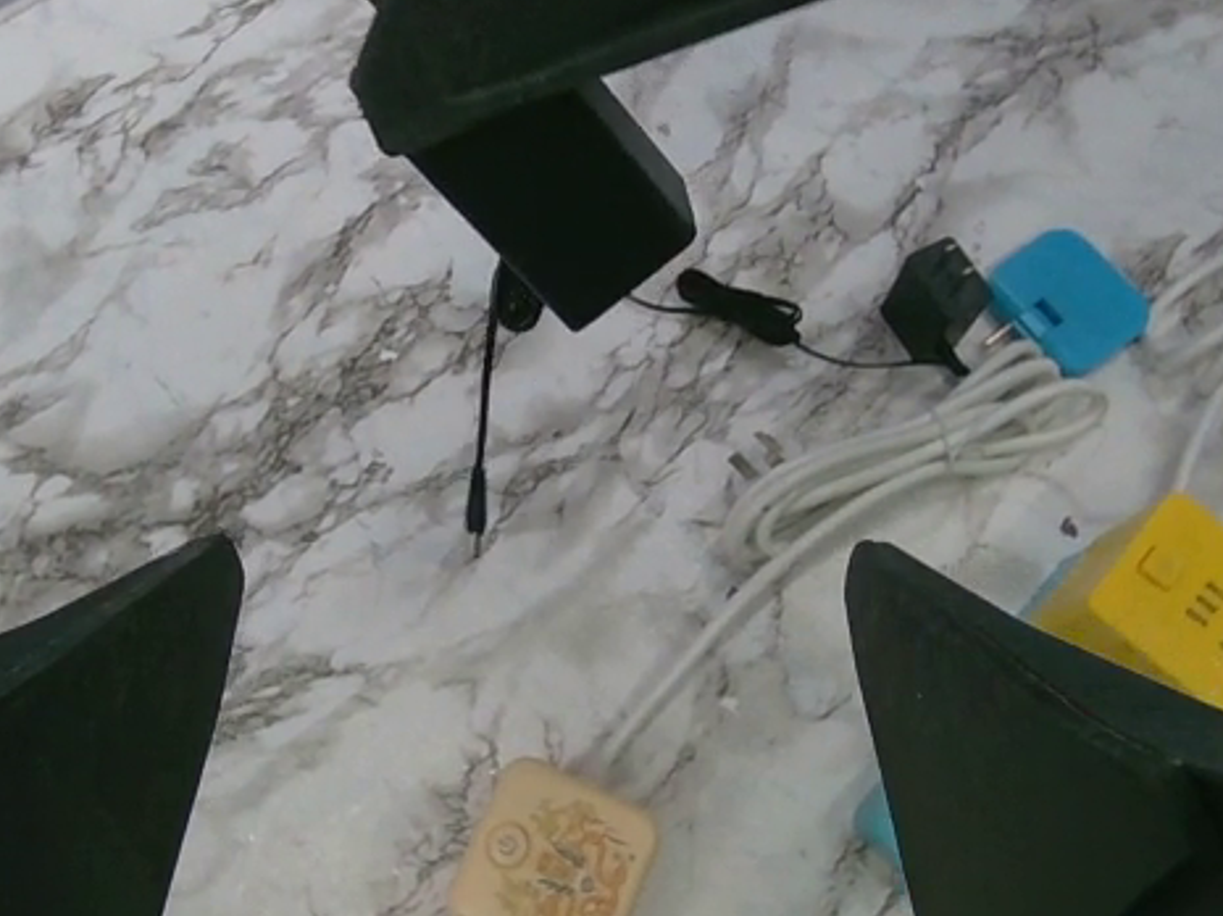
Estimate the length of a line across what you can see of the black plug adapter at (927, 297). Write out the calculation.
Actual size ~ 4.0 cm
Edges: (891, 285), (976, 315)
Size in pixels = sqrt((976 - 891)**2 + (315 - 285)**2) = 90 px
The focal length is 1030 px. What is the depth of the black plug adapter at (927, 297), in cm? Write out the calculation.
Depth = focal length * actual size / size in pixels = 1030 * 4.0 / 90 = 45.8 cm
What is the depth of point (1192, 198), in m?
0.517
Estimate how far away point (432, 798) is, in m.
0.421
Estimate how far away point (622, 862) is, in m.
0.327
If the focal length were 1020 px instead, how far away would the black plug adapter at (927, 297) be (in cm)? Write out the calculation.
Depth = focal length * actual size / size in pixels = 1020 * 4.0 / 90 = 45.3 cm
